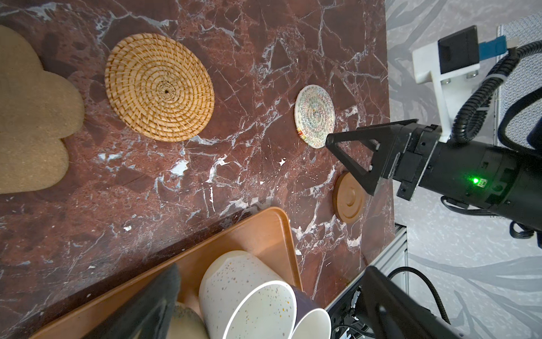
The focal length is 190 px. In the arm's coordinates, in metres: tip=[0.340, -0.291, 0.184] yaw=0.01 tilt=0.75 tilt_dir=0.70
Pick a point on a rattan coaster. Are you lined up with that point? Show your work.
Rattan coaster: at (159, 85)
Spot straight below the gripper: (186, 211)
Offset right in the image: about -0.029 m
Offset up in the image: about 0.133 m
Image right, in the arm's axes = (cos(yaw), sin(yaw)) = (cos(0.01), sin(0.01)) = (1.000, 0.010)
Image up, in the arm's axes = (-sin(yaw), cos(yaw)) = (-0.010, 1.000)
Move = offset right * image right + offset up * image up = -0.029 * (1.000, 0.010) + 0.133 * (-0.010, 1.000) = (-0.030, 0.133) m
New position = tip + move = (0.340, -0.291) + (-0.030, 0.133) = (0.310, -0.158) m
Distance to move = sqrt((-0.030)^2 + 0.133^2) = 0.136 m
Lined up (within 0.02 m)? 0.136 >= 0.02, so no
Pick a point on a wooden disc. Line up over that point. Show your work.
Wooden disc: at (349, 192)
Spot straight below the gripper: (186, 211)
Offset right in the image: about 0.334 m
Offset up in the image: about -0.005 m (measured parallel to the ground, though from here the point appears above the landing spot)
Image right, in the arm's axes = (cos(yaw), sin(yaw)) = (cos(0.01), sin(0.01)) = (1.000, 0.010)
Image up, in the arm's axes = (-sin(yaw), cos(yaw)) = (-0.010, 1.000)
Move = offset right * image right + offset up * image up = 0.334 * (1.000, 0.010) + (-0.005) * (-0.010, 1.000) = (0.334, -0.002) m
New position = tip + move = (0.340, -0.291) + (0.334, -0.002) = (0.674, -0.293) m
Distance to move = sqrt(0.334^2 + (-0.002)^2) = 0.334 m
Lined up to begin with (within 0.02 m)? 0.334 >= 0.02, so no
